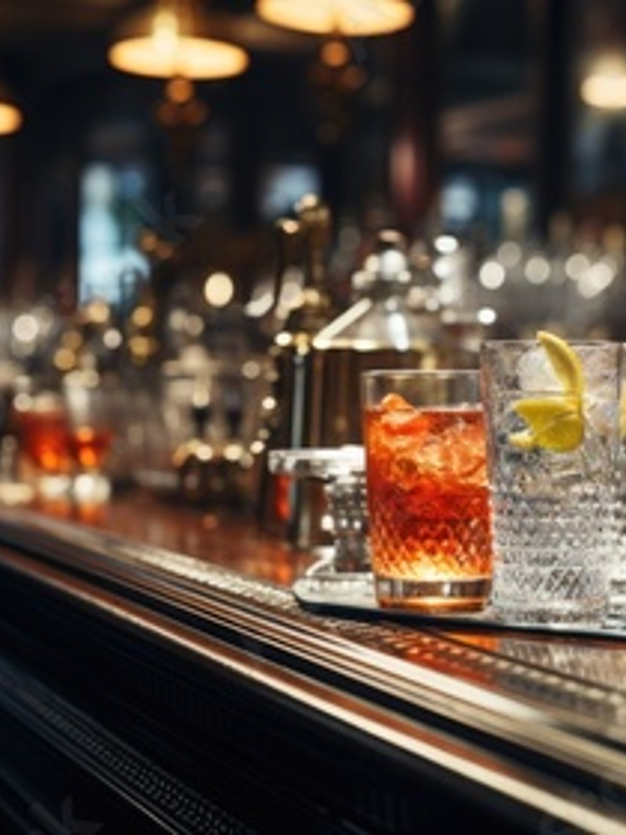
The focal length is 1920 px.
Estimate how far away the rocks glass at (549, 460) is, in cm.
142.5
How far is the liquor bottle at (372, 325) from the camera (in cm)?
218.6
